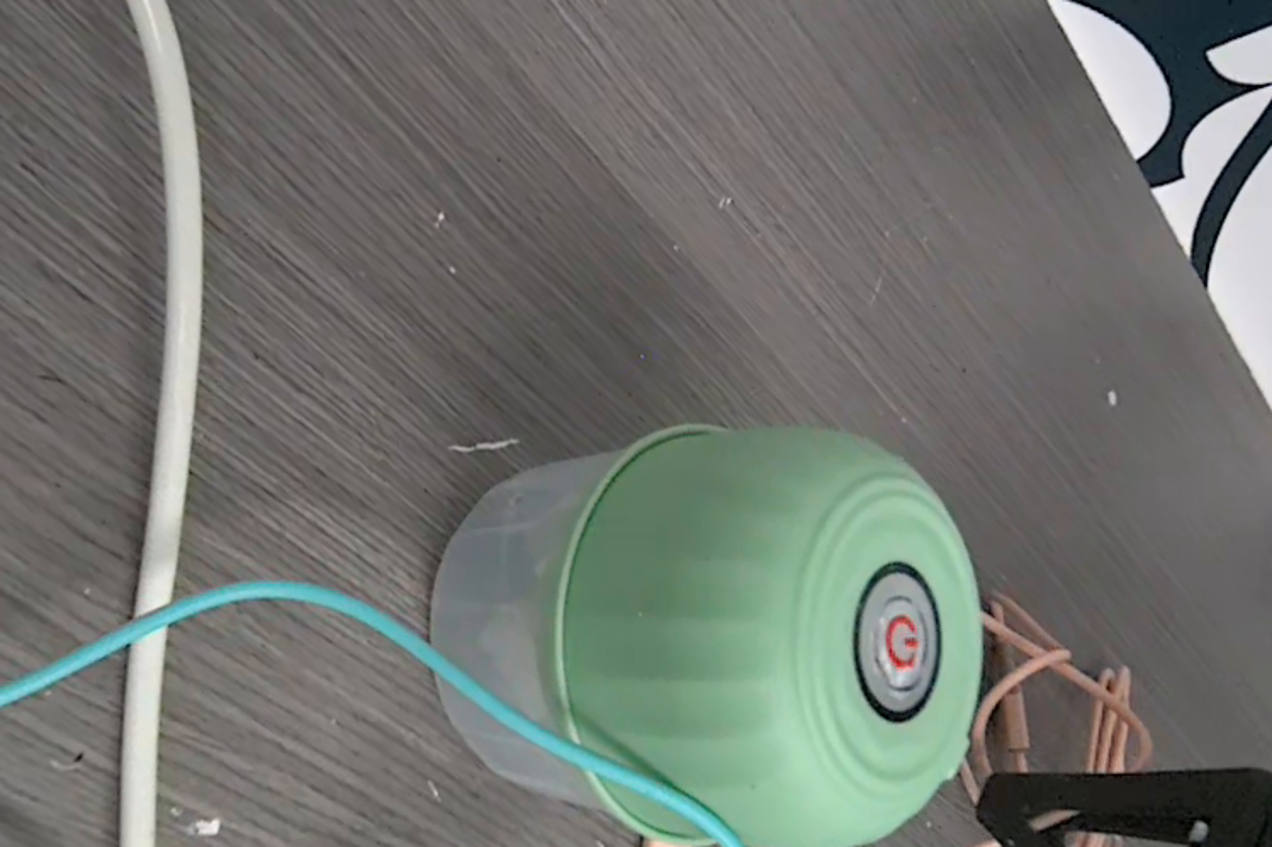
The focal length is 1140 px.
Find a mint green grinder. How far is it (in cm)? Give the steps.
Position in the image: (715, 593)
Edge pixels: (639, 768), (831, 431)
Size in the image = √((831 − 639)² + (768 − 431)²) = 388 px
Physical size ≈ 7.2 cm
Depth = focal length × physical size ÷ size in the image = 1140 × 7.2 ÷ 388 = 21.2 cm
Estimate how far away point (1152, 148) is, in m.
0.571
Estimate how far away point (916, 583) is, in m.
0.221
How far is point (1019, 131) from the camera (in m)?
0.473
